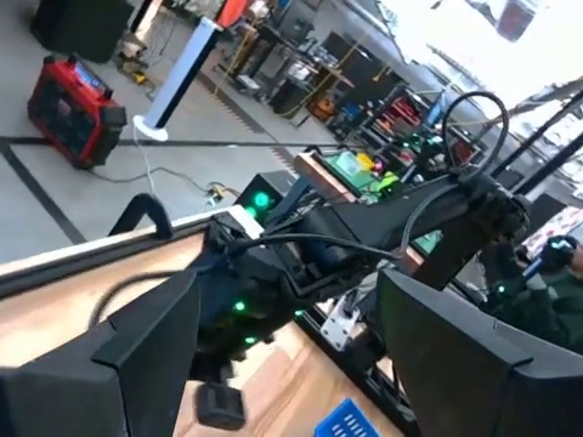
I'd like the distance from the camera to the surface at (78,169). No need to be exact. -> 2.0 metres
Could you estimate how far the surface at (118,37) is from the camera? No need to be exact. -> 3.2 metres
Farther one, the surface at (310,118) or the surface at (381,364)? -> the surface at (310,118)
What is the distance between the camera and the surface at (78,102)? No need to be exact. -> 1.9 metres
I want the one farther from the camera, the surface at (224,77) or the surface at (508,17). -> the surface at (224,77)
